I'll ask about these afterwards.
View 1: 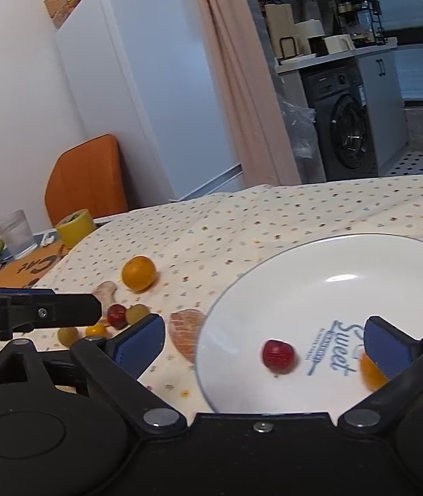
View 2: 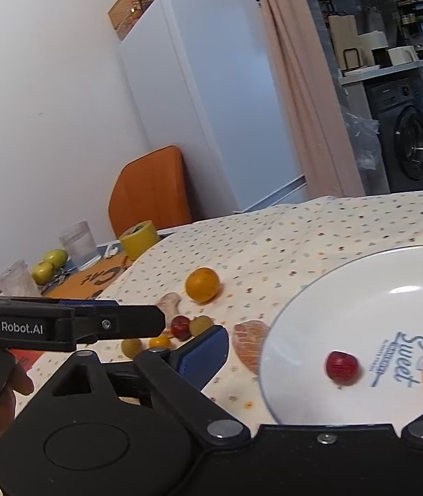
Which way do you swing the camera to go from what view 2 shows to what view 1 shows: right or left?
Right.
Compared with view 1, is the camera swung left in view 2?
Yes.
